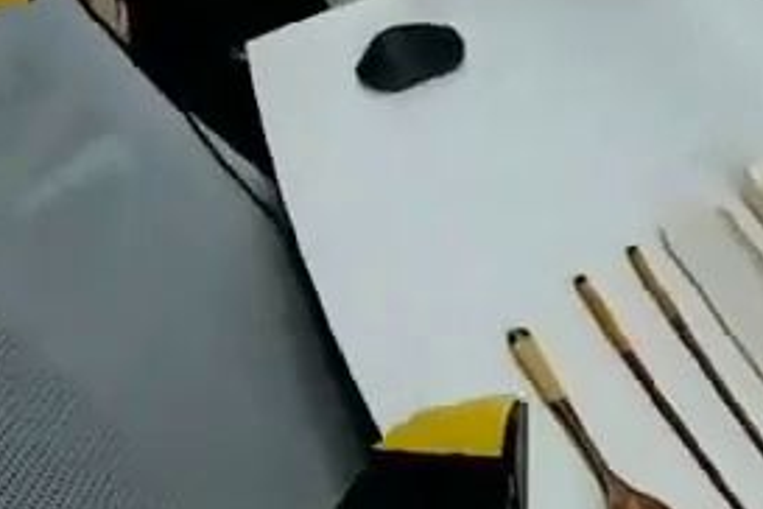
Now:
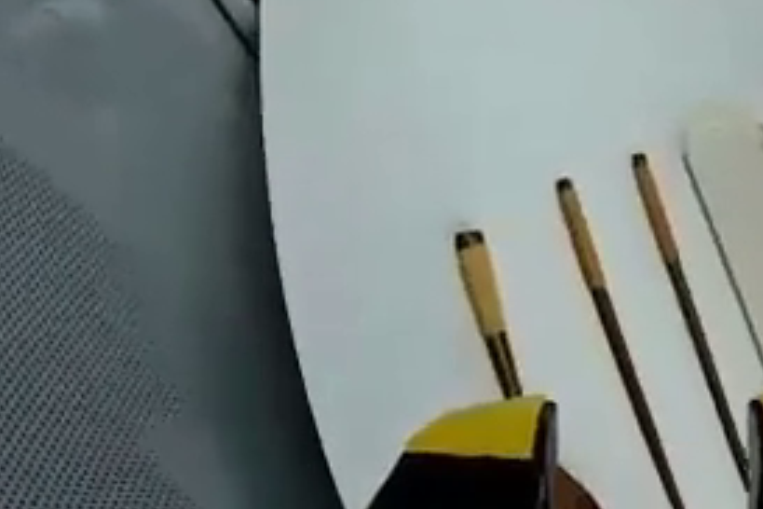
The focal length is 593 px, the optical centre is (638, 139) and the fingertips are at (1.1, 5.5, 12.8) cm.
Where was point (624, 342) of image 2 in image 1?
[657, 387]
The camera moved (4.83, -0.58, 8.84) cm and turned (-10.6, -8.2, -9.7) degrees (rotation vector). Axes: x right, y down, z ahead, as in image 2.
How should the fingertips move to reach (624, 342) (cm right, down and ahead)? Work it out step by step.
Match in image 1: (657, 387)
Lens distortion: significant, but it mostly cancels in the depth
Corrected for the turn = (657, 387) rotated by (10.6, 8.2, 9.7) degrees = (708, 275)
Shift in x = 708 − 624 = 84 px
Pixels from centre = 708 − 638 = 70 px
Depth = (focal length × move right − pixels from centre × move ahead) ÷ shift = (593 × 4.83 − 70 × 8.84) ÷ 84 = (2864.19 − 618.8) ÷ 84 = 2245.39 ÷ 84 = 26.7 cm
Right of the camera ≈ -0.7 cm
Down from the camera ≈ 9.5 cm
From the fingertips = (right, down, depth) − fingertips = (-0.7, 9.5, 26.7) − (1.1, 5.5, 12.8) = (-1.8, 4.0, 13.9) cm
Would closing now pinch that exact spot? no
